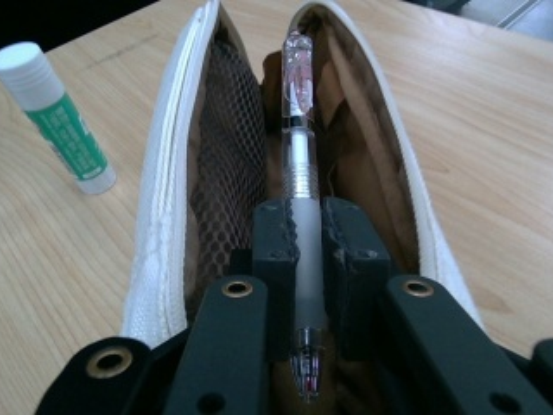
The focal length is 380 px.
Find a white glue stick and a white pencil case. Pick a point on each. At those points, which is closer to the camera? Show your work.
White glue stick: pixel (54, 118), depth ≈ 20.8 cm
White pencil case: pixel (168, 189), depth ≈ 11.1 cm
Depths: 11.1 < 20.8
Closer to the camera: white pencil case
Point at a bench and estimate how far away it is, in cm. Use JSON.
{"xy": [531, 156], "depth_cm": 23.5}
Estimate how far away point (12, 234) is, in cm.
24.2
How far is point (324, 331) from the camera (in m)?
0.09
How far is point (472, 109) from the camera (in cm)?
26.9
